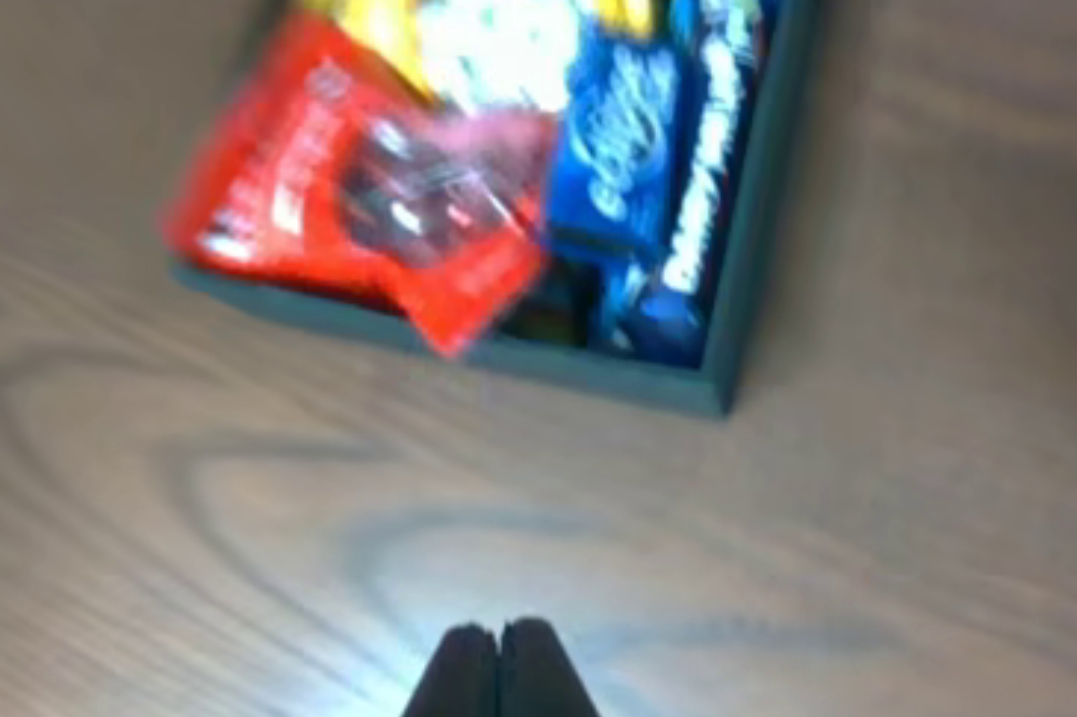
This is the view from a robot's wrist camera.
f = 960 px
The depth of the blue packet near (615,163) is 30.6 cm.
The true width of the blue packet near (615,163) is 3.9 cm.
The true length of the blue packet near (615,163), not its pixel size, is 7.6 cm.
